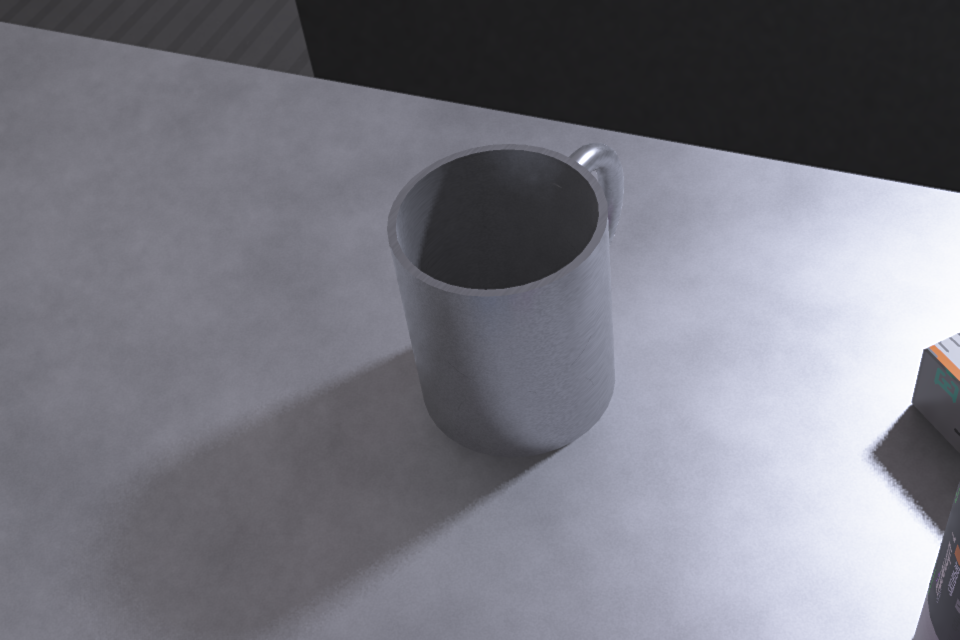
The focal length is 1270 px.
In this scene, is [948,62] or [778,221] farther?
[948,62]

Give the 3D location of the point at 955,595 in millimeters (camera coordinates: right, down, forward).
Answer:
(126, 73, 336)

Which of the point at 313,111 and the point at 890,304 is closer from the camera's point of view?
the point at 890,304

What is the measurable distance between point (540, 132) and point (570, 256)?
0.423 ft

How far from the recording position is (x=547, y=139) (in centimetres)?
58.2

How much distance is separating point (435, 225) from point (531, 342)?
0.068 metres

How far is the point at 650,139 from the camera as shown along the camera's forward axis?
0.574 m

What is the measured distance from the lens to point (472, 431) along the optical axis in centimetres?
45.7

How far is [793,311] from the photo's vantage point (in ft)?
1.626

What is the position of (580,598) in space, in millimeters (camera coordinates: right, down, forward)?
(33, 93, 421)

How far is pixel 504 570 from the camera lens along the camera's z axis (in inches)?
16.97

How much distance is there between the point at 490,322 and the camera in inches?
16.09

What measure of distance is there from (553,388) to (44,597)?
0.193 m

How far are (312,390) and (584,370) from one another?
0.115 m

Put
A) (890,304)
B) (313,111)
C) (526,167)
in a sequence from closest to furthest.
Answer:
(526,167) < (890,304) < (313,111)

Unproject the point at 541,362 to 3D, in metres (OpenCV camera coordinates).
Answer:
(0.021, 0.014, 0.426)

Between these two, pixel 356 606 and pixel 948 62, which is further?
pixel 948 62

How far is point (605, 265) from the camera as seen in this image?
42.5 centimetres

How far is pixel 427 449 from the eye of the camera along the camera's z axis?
46.9 cm

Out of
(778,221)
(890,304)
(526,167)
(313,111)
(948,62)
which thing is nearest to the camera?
(526,167)

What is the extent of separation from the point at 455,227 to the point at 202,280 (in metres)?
0.134

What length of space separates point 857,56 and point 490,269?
477mm

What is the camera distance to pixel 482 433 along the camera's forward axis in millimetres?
456
